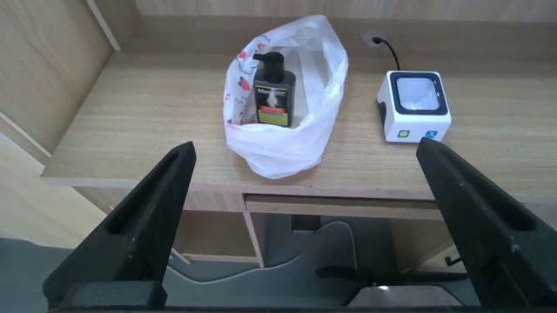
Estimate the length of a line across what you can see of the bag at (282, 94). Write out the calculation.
Real size ~ 18.5 cm
Endpoints: (225, 84), (339, 104)
Size in pixels = sqrt((339 - 225)**2 + (104 - 84)**2) = 116 px
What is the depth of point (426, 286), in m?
1.01
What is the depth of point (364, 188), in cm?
44.5
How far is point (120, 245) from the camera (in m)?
0.08
